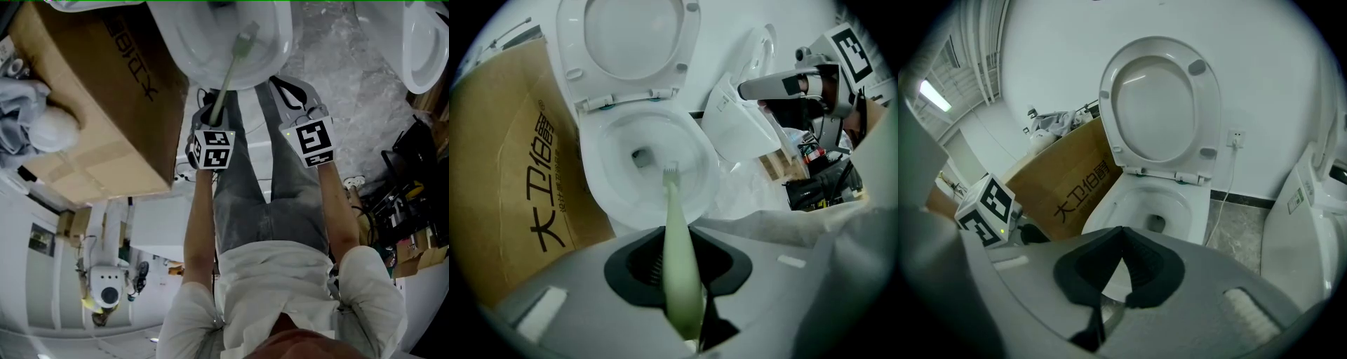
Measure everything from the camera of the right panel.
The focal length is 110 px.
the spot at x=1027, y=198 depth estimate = 27.2 cm.
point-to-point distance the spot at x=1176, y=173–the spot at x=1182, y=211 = 13.6 cm.
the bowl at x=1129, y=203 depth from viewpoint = 45.2 cm.
